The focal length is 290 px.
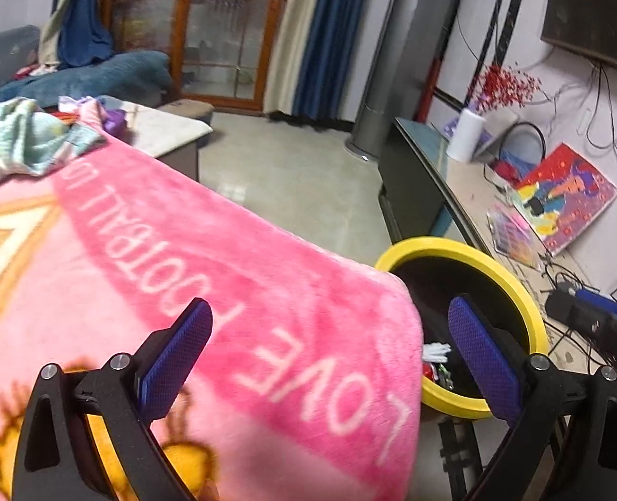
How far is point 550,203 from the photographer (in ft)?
2.113

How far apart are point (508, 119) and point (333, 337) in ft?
3.945

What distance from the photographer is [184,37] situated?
1.719 metres

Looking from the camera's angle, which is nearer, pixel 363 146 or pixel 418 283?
pixel 418 283

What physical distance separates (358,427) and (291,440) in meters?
0.045

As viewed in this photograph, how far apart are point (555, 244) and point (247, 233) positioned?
80.6 cm

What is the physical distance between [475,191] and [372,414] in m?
0.826

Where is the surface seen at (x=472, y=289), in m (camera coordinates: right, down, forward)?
(0.263, 0.068, 0.416)

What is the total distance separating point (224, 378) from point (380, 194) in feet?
4.459

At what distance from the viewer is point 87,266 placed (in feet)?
0.678

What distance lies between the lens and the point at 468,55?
1178 millimetres

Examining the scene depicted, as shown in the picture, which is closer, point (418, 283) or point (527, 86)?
point (418, 283)

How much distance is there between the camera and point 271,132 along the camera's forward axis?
1885 millimetres

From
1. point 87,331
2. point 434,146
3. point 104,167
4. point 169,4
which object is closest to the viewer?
point 87,331

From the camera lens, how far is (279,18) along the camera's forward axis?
1.636 m

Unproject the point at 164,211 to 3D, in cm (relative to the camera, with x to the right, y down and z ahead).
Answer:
(-15.3, -3.8, 28.0)

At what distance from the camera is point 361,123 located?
5.745 feet

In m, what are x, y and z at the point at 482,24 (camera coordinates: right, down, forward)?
(0.930, -1.202, 0.998)

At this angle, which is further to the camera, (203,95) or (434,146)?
(203,95)

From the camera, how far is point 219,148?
159.1 centimetres

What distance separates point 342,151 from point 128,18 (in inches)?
89.09

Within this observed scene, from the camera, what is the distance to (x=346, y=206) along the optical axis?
138.7 cm

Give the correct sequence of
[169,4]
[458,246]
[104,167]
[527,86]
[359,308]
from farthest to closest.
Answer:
1. [169,4]
2. [527,86]
3. [458,246]
4. [104,167]
5. [359,308]
